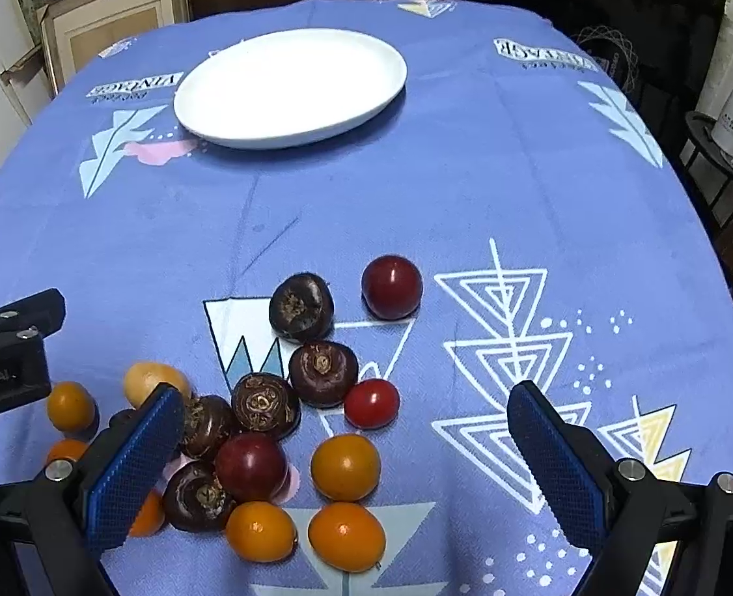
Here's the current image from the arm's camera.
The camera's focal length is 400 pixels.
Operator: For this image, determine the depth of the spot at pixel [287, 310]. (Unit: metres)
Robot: 0.247 m.
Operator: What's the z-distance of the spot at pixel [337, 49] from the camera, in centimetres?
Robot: Its depth is about 43.6 cm.
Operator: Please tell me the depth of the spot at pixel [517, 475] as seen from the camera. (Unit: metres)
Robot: It's roughly 0.209 m from the lens.
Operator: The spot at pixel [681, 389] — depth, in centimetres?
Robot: 22.2 cm, roughly.
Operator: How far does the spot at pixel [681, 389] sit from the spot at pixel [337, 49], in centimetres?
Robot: Roughly 51.3 cm.
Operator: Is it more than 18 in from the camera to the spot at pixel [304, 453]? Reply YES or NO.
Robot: NO
